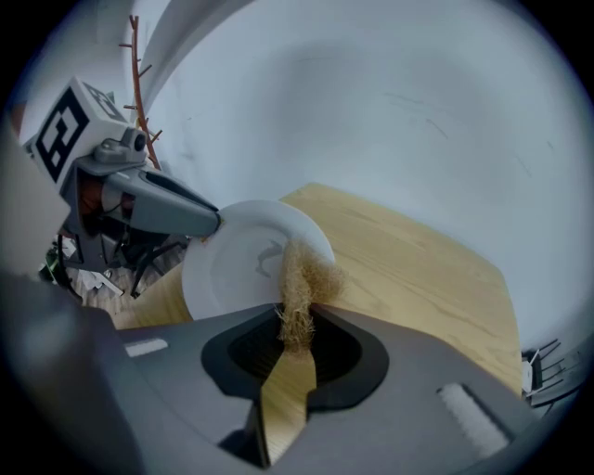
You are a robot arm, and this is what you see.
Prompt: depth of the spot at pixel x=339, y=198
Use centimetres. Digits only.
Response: 32.0

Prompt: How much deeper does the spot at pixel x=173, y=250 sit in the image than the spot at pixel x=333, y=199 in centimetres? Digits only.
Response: 77.0

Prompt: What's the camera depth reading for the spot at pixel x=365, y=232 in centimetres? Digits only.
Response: 23.4

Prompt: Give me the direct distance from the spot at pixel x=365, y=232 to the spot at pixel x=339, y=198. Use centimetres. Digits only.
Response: 12.2

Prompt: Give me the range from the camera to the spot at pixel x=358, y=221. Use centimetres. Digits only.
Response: 25.7

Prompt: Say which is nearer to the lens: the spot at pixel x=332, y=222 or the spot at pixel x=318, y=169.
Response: spot at pixel x=332, y=222

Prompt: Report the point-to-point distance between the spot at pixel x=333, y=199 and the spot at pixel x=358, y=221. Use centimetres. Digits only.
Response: 8.6

